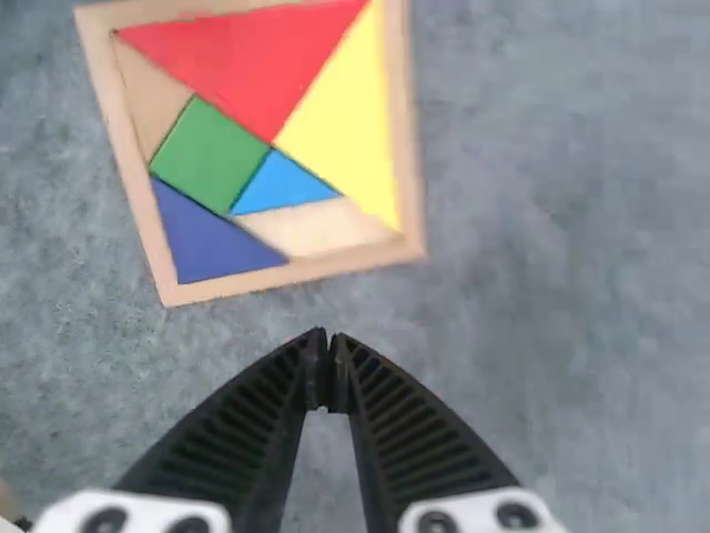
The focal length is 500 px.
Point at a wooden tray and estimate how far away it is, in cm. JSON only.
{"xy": [407, 134], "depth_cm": 23.2}
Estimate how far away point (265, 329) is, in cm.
25.3
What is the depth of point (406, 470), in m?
0.085
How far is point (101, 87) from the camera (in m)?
0.205
